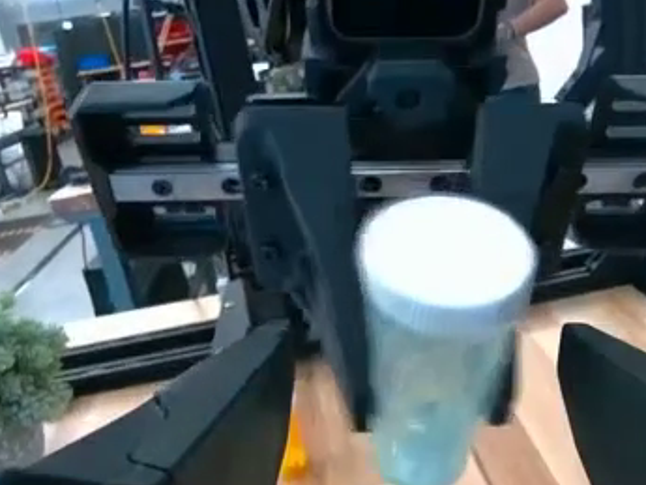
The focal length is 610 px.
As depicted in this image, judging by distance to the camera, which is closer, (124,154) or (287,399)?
(287,399)

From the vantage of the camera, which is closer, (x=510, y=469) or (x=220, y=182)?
(x=220, y=182)

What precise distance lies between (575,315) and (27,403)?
0.469m

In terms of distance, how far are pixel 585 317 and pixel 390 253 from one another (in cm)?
51.8

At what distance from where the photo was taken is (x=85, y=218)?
1629 millimetres

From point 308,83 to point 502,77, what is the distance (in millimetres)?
57

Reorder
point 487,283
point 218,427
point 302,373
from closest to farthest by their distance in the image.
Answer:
1. point 218,427
2. point 487,283
3. point 302,373

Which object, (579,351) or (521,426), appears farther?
(521,426)

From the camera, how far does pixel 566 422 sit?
42.5cm

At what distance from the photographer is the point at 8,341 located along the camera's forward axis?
464 mm

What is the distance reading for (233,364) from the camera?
85mm

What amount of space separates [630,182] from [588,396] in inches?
4.03

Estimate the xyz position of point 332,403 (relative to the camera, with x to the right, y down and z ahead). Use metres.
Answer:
(0.009, 0.134, 0.506)

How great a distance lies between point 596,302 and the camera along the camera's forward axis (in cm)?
57.7

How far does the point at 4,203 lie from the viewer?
5.336 metres

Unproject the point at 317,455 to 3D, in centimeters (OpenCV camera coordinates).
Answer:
(-0.3, 15.7, 44.8)

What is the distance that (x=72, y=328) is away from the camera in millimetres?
736

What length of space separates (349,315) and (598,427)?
0.203ft

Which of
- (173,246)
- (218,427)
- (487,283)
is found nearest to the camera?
(218,427)

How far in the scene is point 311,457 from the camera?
1.465 ft

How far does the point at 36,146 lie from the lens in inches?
211.02

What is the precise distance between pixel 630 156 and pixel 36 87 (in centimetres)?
566.2

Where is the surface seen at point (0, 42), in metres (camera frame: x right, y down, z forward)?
(-2.417, -1.515, 4.834)
